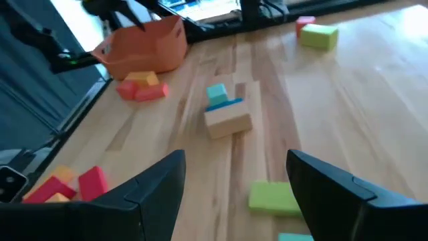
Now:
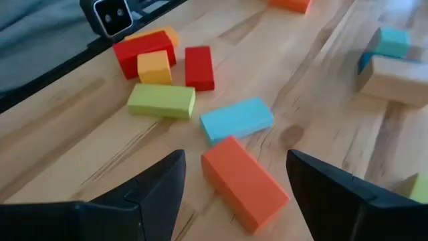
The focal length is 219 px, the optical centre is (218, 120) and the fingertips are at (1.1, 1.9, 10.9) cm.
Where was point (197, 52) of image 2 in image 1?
[88, 176]
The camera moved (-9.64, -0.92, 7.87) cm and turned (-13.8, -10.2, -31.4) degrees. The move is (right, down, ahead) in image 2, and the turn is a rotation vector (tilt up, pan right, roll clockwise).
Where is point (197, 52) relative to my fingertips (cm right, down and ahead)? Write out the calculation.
Same point in image 1: (88, 176)
Lens distortion: small
Corrected for the turn = (88, 176) rotated by (13.8, 10.2, 31.4) degrees = (139, 63)
Shift in x = 139 - 197 = -58 px
Pixels from centre = 139 - 218 = -79 px
Depth = (focal length * move right - pixels from centre * move ahead) / shift = (219 * (-9.64) - (-79) * 7.87) / (-58) = (-2111.16 - (-621.73)) / (-58) = -1489.43 / (-58) = 25.7 cm
Right of the camera = (x - centre x) * depth / focal length = (197 - 218) * 25.7 / 219 = -2.5 cm
Down from the camera = (y - centre y) * depth / focal length = (52 - 120) * 25.7 / 219 = -8.0 cm
From the fingertips = (right, down, depth) - fingertips = (-2.5, -8.0, 25.7) - (1.1, 1.9, 10.9) = (-3.6, -9.9, 14.8) cm
Would closing now pinch that exact spot? no
